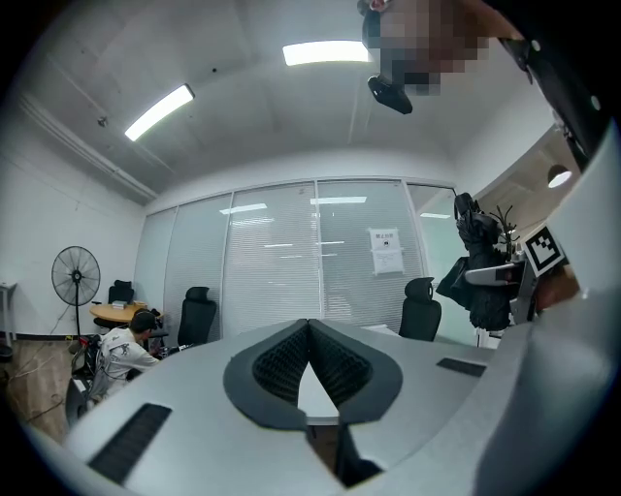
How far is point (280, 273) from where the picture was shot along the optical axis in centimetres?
139.9

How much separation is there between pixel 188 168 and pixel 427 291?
3472 millimetres

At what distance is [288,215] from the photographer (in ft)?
4.999

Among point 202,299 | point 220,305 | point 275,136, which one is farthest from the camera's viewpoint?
point 275,136

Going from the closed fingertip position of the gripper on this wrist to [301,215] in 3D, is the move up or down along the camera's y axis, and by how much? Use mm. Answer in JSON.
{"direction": "up", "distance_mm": 416}

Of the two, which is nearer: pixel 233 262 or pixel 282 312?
pixel 282 312

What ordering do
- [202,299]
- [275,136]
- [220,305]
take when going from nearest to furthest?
[202,299] < [220,305] < [275,136]

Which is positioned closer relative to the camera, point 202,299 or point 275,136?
point 202,299

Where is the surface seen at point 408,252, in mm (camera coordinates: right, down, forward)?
(1024, 24, 1298)

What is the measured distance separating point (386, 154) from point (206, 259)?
261.9 cm

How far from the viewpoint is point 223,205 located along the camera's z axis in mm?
1663

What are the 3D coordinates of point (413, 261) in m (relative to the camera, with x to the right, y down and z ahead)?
(1.069, 0.112, 1.274)

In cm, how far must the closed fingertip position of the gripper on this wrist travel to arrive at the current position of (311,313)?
129.2

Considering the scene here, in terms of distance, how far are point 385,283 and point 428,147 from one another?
213.7 cm

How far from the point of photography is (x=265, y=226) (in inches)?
60.20

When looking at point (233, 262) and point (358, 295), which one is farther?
point (233, 262)

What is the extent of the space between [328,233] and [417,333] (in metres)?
1.102

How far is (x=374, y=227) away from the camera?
1.392 metres

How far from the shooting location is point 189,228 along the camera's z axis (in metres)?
1.664

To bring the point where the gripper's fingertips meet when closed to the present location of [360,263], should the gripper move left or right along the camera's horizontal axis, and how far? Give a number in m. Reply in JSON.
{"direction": "right", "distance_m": 0.495}

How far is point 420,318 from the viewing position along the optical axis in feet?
2.411

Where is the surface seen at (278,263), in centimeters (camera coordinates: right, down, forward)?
(-28.0, 13.9, 142.2)

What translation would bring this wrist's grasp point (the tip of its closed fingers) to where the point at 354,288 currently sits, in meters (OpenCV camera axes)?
(0.429, 0.301, 1.177)

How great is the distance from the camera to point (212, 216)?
1.648 m

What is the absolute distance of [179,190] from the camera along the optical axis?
184.6cm

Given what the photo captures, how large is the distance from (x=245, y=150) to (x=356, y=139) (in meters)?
1.605

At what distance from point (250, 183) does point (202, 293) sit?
1377 millimetres
